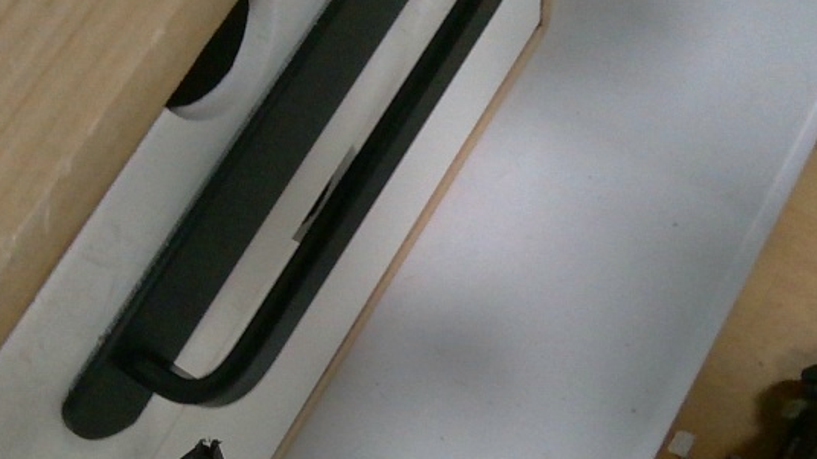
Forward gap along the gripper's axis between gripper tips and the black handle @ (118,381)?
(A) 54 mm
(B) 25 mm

A

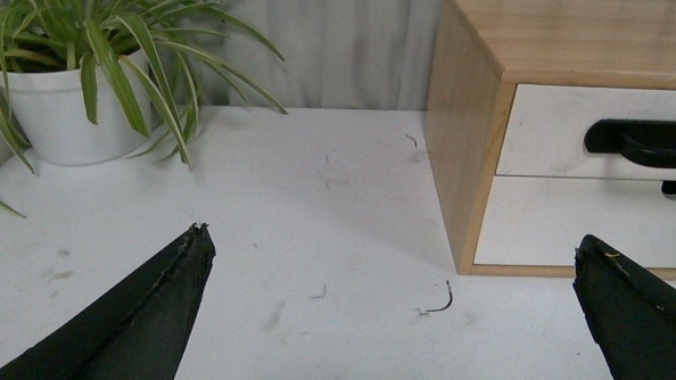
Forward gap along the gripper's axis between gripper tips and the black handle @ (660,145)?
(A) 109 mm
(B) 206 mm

B

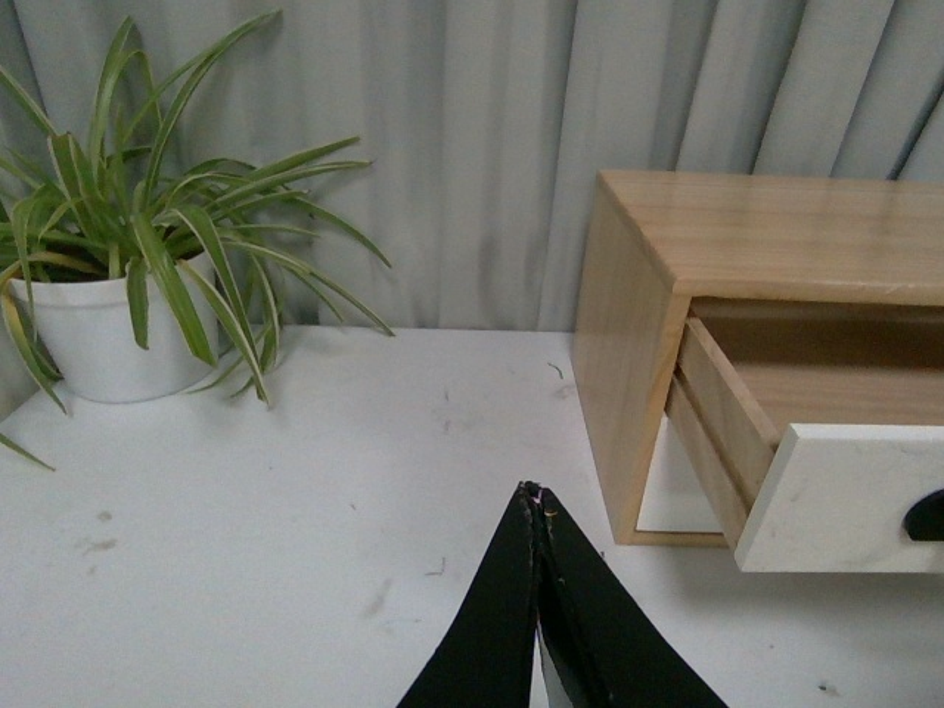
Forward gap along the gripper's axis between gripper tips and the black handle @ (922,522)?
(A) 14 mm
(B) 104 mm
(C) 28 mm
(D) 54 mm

B

